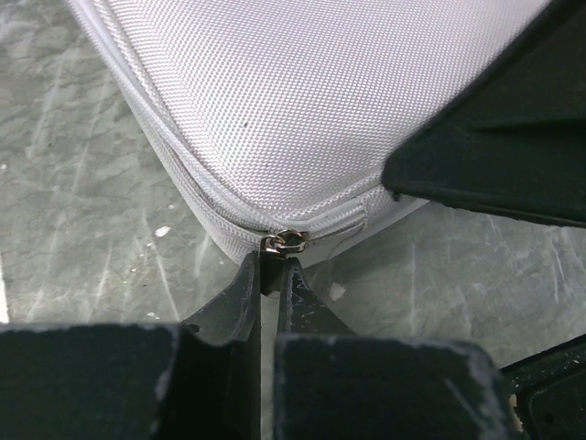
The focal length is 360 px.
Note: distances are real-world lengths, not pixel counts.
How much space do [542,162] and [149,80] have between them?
12.7 cm

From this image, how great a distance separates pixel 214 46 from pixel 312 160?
5.6 cm

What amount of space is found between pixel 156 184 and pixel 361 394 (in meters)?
0.20

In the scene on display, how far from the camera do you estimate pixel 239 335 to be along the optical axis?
7.1 cm

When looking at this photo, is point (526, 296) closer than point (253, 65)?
No

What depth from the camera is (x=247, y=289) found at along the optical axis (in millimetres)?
105

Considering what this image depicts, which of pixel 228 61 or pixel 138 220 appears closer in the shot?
pixel 228 61

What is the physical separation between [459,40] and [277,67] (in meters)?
0.09

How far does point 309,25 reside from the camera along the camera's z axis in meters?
0.15

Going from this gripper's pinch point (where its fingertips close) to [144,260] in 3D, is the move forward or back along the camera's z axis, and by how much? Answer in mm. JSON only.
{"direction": "forward", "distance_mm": 49}

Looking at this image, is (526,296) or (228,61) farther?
(526,296)

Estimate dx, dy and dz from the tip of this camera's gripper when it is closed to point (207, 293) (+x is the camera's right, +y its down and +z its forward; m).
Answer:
(-0.041, 0.022, 0.050)

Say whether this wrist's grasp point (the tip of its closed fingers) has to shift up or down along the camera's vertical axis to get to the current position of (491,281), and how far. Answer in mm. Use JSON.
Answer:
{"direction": "down", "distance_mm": 20}

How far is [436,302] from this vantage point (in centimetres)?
21.6

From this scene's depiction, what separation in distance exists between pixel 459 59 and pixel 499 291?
14.4 cm

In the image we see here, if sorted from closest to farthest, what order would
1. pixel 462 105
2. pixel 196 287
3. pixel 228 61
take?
1. pixel 462 105
2. pixel 228 61
3. pixel 196 287

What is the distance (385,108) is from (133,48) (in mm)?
98

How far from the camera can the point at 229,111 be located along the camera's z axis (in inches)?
5.01

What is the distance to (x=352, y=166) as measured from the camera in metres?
0.14

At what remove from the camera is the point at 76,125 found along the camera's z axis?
21.3 cm

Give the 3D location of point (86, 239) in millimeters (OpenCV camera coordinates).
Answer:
(-114, 10, 197)

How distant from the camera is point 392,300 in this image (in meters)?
0.21

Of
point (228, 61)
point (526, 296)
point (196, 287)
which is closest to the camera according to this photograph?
point (228, 61)

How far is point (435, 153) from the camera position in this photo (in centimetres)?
11.5

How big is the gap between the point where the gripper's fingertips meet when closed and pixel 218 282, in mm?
65

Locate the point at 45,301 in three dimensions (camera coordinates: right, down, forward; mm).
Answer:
(-130, 41, 186)

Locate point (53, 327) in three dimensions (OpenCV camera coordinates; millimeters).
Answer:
(-23, 10, 34)
